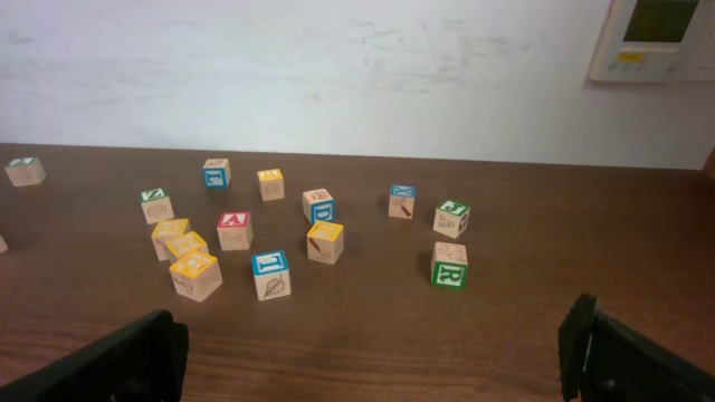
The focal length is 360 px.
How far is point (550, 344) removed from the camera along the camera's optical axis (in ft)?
0.972

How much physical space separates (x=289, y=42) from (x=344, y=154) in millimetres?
196

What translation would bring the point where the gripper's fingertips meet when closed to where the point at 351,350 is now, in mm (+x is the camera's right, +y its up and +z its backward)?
(-2, -84, -192)

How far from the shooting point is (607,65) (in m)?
0.517

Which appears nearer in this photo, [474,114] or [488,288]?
[488,288]

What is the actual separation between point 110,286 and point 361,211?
0.280m

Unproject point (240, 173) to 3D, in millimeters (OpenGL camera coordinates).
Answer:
(-175, 40, -558)

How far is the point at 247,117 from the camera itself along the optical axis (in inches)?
23.65

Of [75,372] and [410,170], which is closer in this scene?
[75,372]

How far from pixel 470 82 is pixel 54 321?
574mm

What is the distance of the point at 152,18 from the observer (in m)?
0.530

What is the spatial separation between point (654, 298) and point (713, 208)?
10.80 inches

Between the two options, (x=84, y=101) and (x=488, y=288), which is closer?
(x=488, y=288)

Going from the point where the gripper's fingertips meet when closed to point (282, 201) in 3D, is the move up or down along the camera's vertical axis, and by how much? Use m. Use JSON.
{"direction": "up", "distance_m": 0.033}

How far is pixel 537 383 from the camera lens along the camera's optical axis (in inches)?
10.45

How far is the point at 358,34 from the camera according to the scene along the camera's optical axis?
52.8 cm

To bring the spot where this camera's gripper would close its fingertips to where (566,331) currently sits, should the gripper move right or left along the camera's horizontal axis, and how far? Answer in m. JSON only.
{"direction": "right", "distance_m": 0.054}

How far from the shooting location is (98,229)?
42.0 cm

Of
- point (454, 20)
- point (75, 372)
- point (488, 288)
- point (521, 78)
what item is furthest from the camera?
point (521, 78)

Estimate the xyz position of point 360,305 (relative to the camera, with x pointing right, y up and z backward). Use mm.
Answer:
(5, -96, -329)

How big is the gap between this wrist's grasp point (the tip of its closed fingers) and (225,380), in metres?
0.215

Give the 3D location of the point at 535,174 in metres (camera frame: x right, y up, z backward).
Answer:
(0.291, 0.040, -0.579)

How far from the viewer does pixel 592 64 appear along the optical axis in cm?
52.8

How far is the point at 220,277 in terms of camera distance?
0.344 metres

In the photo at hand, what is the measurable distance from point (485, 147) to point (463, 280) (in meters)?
0.330

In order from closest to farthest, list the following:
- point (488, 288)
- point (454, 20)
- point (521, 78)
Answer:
point (488, 288) → point (454, 20) → point (521, 78)

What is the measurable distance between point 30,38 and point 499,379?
769mm
